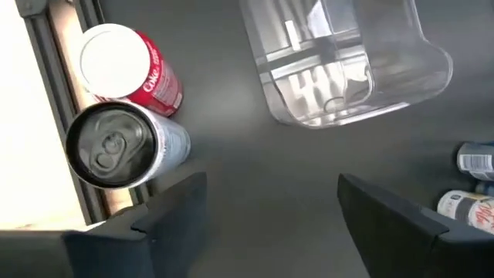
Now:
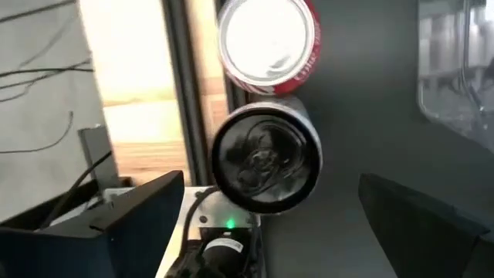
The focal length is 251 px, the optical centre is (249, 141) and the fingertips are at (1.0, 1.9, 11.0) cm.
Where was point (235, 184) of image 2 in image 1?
[92, 169]
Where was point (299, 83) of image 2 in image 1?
[151, 96]
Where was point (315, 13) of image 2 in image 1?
[152, 44]
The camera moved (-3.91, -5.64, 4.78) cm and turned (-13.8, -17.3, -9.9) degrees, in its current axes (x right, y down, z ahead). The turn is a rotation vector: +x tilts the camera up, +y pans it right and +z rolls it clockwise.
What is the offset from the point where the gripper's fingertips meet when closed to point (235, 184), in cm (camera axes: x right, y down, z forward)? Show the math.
Match in image 1: (92, 169)
Lens distortion: small
Corrected for the turn = (92, 169) rotated by (13.8, 17.3, 9.9) degrees = (184, 90)
Parallax in y = 90 − 184 = -94 px
Pixels from centre = 90 − 141 = -51 px
Depth = (focal length × move down − pixels from centre × move ahead) / parallax = (251 × (-5.64) − (-51) × 4.78) / (-94) = (-1415.64 − (-243.78)) / (-94) = -1171.86 / (-94) = 12.5 cm
Right of the camera = (x − centre x) × depth / focal length = (235 − 249) × 12.5 / 251 = -0.7 cm
Down from the camera = (y − centre y) × depth / focal length = (184 − 141) × 12.5 / 251 = 2.1 cm
From the fingertips = (right, down, depth) − fingertips = (-0.7, 2.1, 12.5) − (1.0, 1.9, 11.0) = (-1.7, 0.2, 1.5) cm
Is that point where the fingertips would close? maybe
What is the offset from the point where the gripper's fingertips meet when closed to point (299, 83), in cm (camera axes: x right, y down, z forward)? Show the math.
Match in image 1: (151, 96)
Lens distortion: small
Corrected for the turn = (151, 96) rotated by (13.8, 17.3, 9.9) degrees = (241, 24)
Parallax in y = 24 − 83 = -59 px
Pixels from centre = 24 − 141 = -117 px
Depth = (focal length × move down − pixels from centre × move ahead) / parallax = (251 × (-5.64) − (-117) × 4.78) / (-59) = (-1415.64 − (-559.26)) / (-59) = -856.38 / (-59) = 14.5 cm
Right of the camera = (x − centre x) × depth / focal length = (299 − 249) × 14.5 / 251 = 2.9 cm
Down from the camera = (y − centre y) × depth / focal length = (83 − 141) × 14.5 / 251 = -3.4 cm
From the fingertips = (right, down, depth) − fingertips = (2.9, -3.4, 14.5) − (1.0, 1.9, 11.0) = (1.9, -5.3, 3.5) cm
Is that point where the fingertips would close? no
